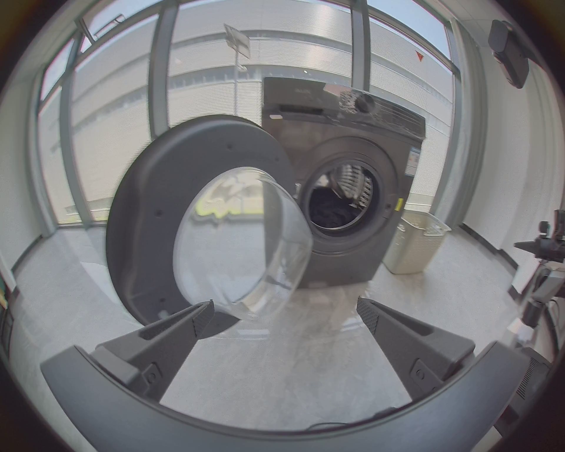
depth from camera for pixel (316,111)
No need to be exact. Tell me briefly. 350 millimetres or so.
Pixel (266,342) closer than pixel (312,318)? Yes
Work out how far pixel (351,228) is from the camera's viewpoint. No need to be exact. Tell me briefly. It's roughly 619 millimetres from the lens.
Camera distance of pixel (301,100)? No need to be exact. Tell me briefly. Around 330 millimetres.
Looking at this photo, is pixel (272,112) farther from the camera than pixel (179,108)? No
